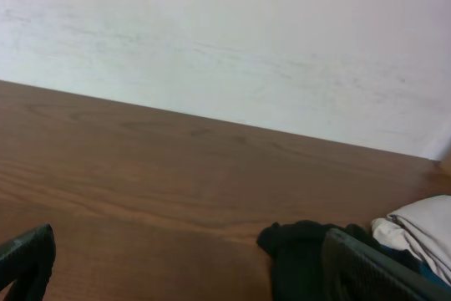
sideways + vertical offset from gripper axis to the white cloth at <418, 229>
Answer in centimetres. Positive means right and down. [27.4, 15.0]
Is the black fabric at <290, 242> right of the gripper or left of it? right
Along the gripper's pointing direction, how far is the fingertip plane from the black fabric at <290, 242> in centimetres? 17.3
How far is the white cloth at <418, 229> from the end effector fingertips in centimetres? 36.2
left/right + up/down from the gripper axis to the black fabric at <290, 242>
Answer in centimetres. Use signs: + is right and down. [11.8, 16.0]
